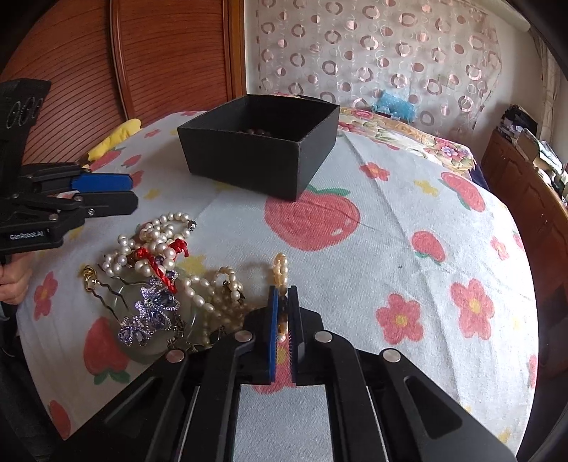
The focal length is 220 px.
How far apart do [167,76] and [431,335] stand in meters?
1.201

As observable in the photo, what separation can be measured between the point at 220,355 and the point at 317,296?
7.9 cm

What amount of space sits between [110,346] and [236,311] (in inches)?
3.85

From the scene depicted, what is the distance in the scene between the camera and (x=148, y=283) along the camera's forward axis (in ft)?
0.379

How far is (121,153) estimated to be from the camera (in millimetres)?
282

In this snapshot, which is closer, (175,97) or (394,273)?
(394,273)

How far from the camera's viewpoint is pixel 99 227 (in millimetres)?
170

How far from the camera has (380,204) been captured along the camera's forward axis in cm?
18.7

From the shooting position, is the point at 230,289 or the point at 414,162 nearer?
the point at 230,289

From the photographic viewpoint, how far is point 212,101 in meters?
1.050

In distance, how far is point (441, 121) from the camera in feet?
4.378

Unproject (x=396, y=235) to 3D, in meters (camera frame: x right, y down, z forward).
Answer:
(0.093, -0.003, 0.162)

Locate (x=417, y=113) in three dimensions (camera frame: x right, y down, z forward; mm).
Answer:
(1189, -1113, 1430)

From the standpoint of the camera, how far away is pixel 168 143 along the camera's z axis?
0.919ft

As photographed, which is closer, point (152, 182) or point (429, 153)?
point (152, 182)

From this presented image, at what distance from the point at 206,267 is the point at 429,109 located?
212.3 cm

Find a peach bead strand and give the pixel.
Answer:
(281,265)

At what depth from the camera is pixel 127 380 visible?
0.290 ft
